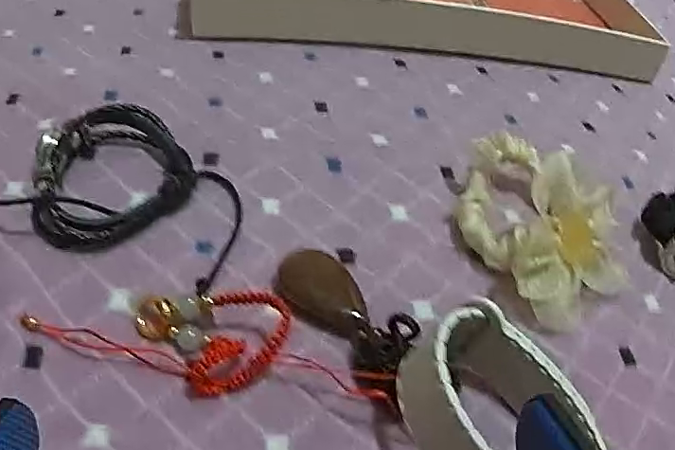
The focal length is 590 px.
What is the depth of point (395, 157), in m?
0.262
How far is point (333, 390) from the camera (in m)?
0.177
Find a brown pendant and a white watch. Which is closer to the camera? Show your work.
Brown pendant: pixel (312, 279), depth ≈ 19.6 cm
White watch: pixel (470, 339), depth ≈ 17.1 cm
Compare the depths: 17.1 < 19.6
Closer to the camera: white watch
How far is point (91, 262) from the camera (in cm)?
20.2
